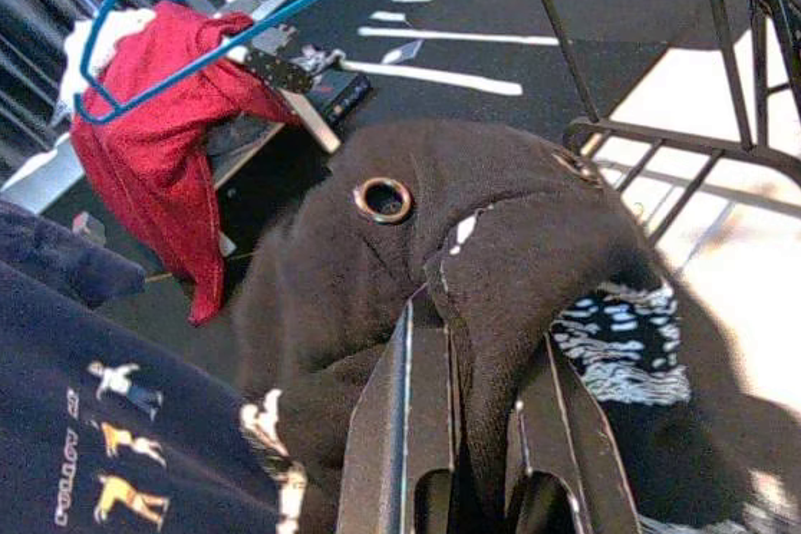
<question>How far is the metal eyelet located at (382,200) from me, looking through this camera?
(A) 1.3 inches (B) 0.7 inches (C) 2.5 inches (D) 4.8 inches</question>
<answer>(D) 4.8 inches</answer>
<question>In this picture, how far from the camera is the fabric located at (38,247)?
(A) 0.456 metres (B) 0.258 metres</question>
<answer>(A) 0.456 metres</answer>
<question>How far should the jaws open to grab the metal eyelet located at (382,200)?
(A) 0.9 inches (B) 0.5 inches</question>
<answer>(B) 0.5 inches</answer>
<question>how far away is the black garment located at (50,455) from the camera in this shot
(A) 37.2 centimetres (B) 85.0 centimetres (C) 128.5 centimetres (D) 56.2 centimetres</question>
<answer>(A) 37.2 centimetres</answer>
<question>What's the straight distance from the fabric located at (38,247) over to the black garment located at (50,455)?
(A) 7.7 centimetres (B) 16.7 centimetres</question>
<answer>(B) 16.7 centimetres</answer>
